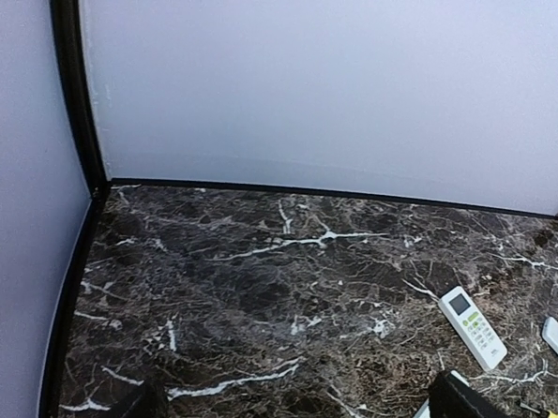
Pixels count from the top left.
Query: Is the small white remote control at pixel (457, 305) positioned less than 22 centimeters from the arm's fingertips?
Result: no
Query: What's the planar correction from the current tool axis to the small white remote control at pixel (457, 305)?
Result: 24.5 centimeters to the right / 19.8 centimeters down
